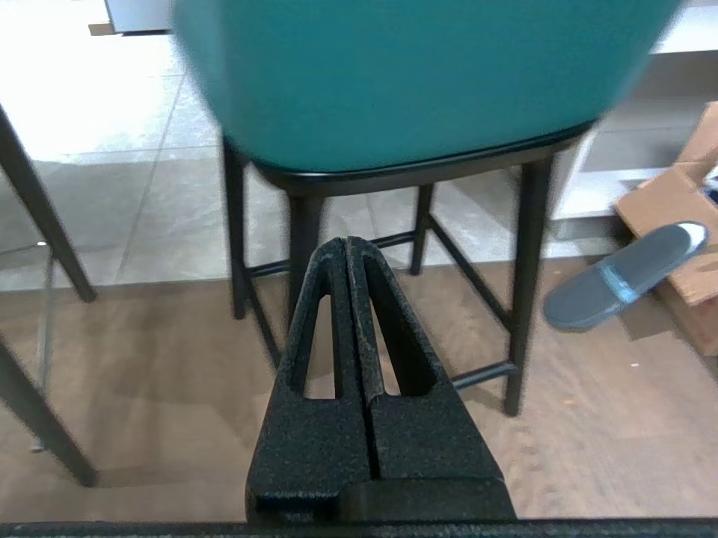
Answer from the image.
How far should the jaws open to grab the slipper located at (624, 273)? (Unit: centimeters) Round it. 10 cm.
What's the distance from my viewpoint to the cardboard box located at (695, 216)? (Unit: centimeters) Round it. 85 cm.
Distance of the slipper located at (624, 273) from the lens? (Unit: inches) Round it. 34 in.
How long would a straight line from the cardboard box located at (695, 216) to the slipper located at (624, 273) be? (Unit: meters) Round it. 0.16 m.
